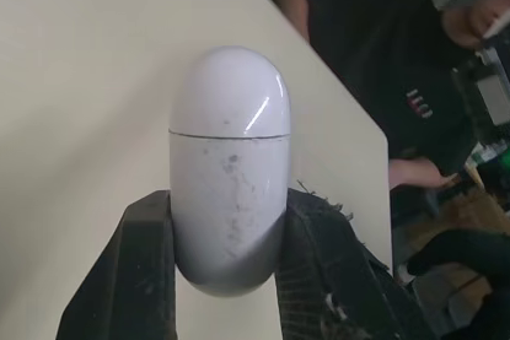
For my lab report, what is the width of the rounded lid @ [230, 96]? roughly 1.8 centimetres
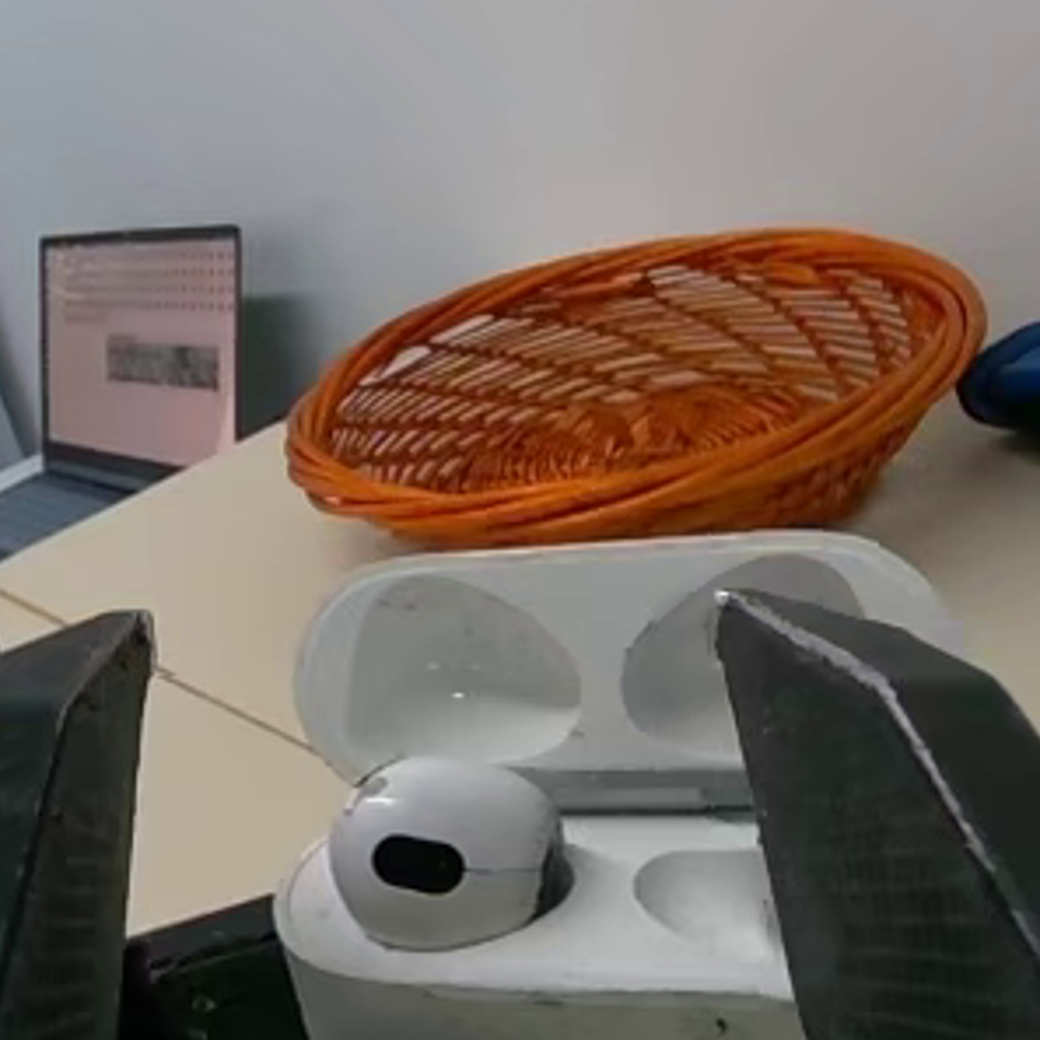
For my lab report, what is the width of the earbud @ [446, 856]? roughly 1.8 centimetres
